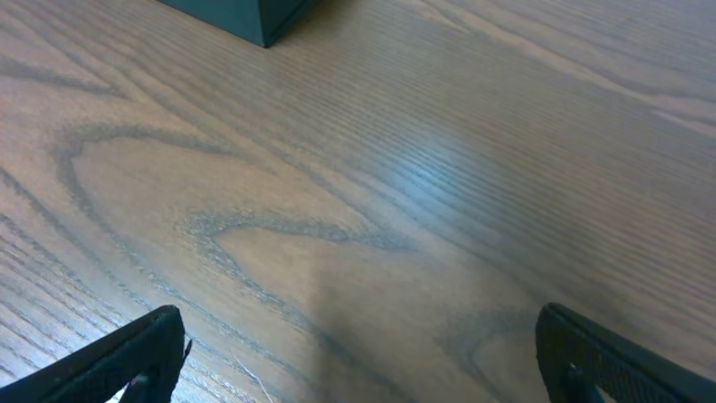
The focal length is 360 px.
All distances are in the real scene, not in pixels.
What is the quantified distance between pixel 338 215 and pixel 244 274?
5.7cm

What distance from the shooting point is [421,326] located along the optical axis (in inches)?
6.90

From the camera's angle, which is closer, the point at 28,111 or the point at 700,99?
the point at 28,111

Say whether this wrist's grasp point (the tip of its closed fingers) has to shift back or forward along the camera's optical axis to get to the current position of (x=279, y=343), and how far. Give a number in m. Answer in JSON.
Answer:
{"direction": "forward", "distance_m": 0.072}

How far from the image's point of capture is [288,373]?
16.1 centimetres

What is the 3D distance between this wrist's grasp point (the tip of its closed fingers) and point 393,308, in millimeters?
87

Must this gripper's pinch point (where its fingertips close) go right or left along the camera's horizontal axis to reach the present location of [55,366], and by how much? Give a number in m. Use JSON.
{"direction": "left", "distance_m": 0.052}

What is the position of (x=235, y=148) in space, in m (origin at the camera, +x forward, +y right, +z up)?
(0.210, -0.069, 0.030)

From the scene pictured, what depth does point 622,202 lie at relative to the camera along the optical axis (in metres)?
0.218

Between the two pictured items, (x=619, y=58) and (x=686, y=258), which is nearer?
(x=686, y=258)

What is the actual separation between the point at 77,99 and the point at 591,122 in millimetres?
328

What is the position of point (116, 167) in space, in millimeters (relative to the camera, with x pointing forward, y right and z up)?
(198, -131, 18)

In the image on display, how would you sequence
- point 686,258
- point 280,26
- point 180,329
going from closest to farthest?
point 180,329 < point 686,258 < point 280,26

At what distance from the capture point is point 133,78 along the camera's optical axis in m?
0.226

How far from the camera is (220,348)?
0.163 m

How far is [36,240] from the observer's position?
177 millimetres

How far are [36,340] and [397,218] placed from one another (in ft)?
0.579

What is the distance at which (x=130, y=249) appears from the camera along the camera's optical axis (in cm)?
17.9

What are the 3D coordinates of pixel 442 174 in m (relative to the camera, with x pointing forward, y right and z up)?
(0.215, 0.052, 0.015)

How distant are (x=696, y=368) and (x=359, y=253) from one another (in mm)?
175

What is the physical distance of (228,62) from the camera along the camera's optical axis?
0.239m

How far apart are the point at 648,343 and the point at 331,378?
0.524 feet

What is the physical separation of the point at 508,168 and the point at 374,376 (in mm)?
143

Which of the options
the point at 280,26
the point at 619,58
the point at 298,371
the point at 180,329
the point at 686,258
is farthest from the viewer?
the point at 619,58

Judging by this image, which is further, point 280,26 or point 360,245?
point 280,26

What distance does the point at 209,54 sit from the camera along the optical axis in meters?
0.240

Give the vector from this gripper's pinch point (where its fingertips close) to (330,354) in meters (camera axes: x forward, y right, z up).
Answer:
(0.072, -0.011, -0.036)
